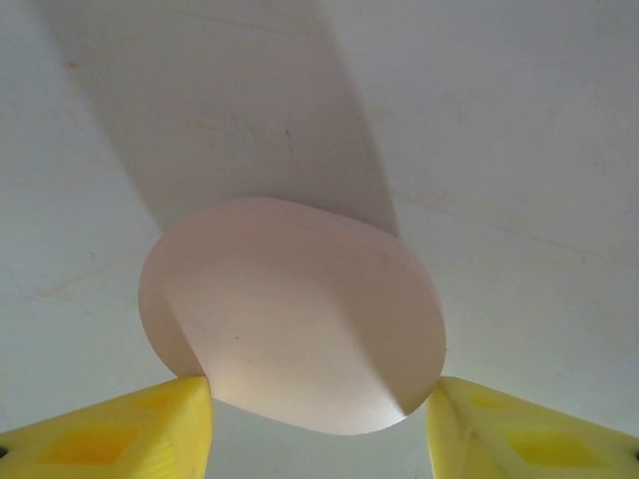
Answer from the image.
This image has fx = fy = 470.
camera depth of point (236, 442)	0.12 m.
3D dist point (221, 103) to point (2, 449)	0.08 m.
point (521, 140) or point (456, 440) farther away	Point (521, 140).
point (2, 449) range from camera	0.06 m.
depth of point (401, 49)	0.10 m.
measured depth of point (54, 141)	0.11 m.
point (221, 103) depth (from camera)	0.10 m.
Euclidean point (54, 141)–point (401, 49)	0.08 m.
